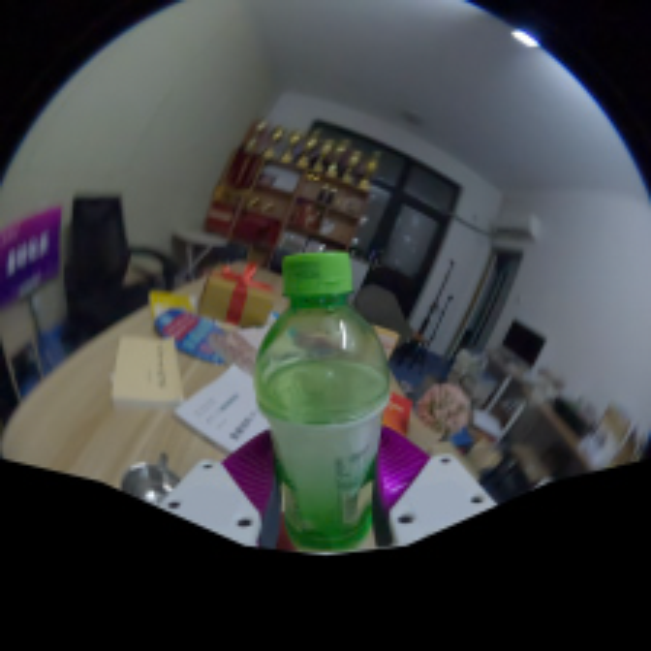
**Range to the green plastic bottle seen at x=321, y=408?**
approx. 8.2 cm

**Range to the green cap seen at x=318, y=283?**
approx. 8.8 cm

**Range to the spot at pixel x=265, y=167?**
approx. 259.3 cm

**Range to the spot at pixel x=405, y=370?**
approx. 301.3 cm

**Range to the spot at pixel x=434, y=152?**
approx. 266.0 cm

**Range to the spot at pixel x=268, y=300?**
approx. 68.2 cm

